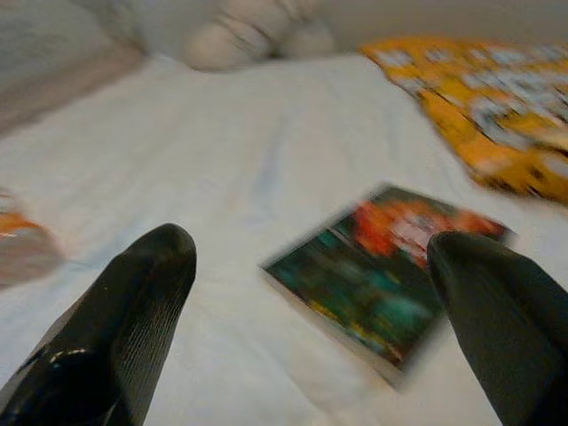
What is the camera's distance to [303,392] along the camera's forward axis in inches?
9.38

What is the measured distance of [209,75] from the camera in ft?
2.978

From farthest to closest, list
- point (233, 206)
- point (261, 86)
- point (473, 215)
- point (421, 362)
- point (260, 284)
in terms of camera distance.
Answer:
point (261, 86), point (233, 206), point (473, 215), point (260, 284), point (421, 362)

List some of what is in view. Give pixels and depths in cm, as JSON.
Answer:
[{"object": "dark book", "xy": [391, 267], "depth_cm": 30.4}]

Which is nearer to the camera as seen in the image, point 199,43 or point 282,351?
point 282,351

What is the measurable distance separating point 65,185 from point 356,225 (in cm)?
37.9

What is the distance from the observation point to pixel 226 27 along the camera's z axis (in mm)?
1002

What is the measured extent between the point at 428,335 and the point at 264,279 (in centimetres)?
13.5

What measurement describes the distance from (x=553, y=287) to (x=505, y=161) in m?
0.417

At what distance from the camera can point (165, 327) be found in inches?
3.19

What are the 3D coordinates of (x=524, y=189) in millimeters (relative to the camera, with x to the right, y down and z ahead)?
(276, -24, 407)

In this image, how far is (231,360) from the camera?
25.5 centimetres

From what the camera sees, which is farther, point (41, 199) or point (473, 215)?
point (41, 199)

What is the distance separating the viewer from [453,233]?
95 millimetres

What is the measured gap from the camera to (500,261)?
7.5cm

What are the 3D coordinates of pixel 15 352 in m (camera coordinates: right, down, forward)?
(-0.197, 0.105, 0.266)

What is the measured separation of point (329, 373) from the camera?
0.245 meters

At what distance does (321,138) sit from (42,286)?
418mm
